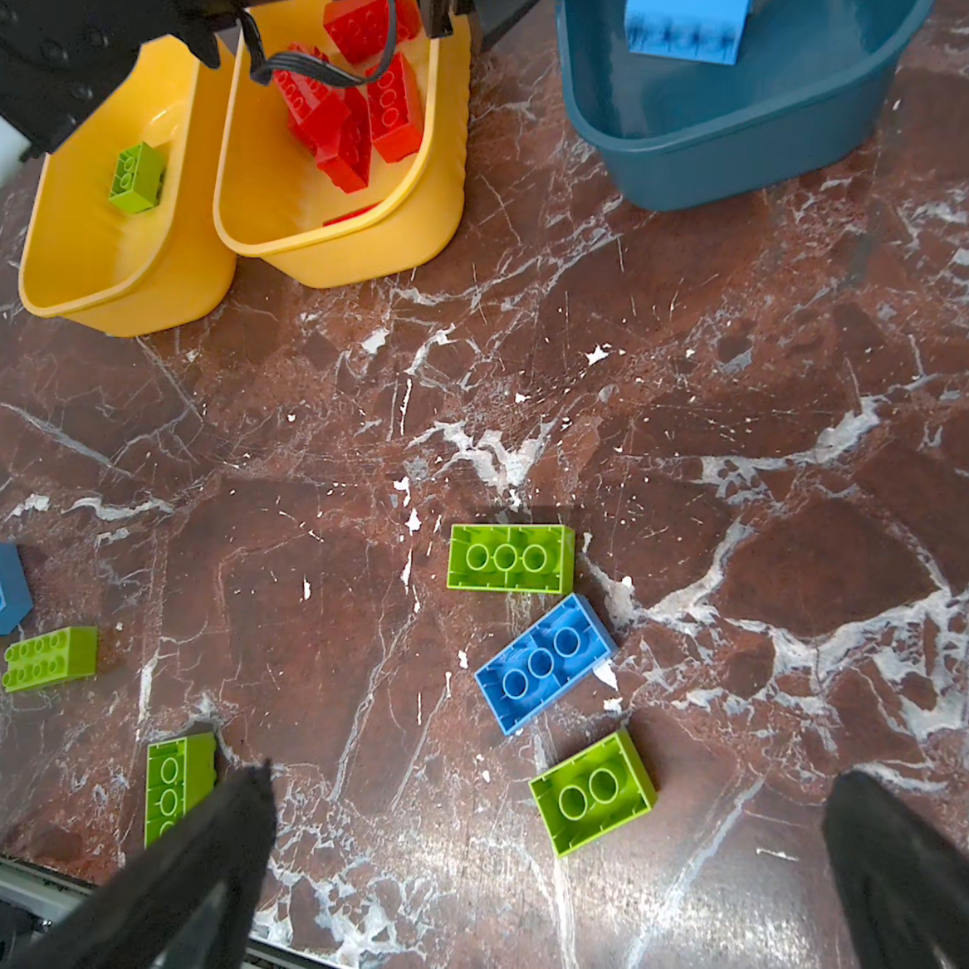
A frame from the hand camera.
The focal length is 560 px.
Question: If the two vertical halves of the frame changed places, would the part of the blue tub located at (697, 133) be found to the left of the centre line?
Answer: Yes.

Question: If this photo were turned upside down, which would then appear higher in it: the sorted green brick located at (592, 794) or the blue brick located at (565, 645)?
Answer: The sorted green brick.

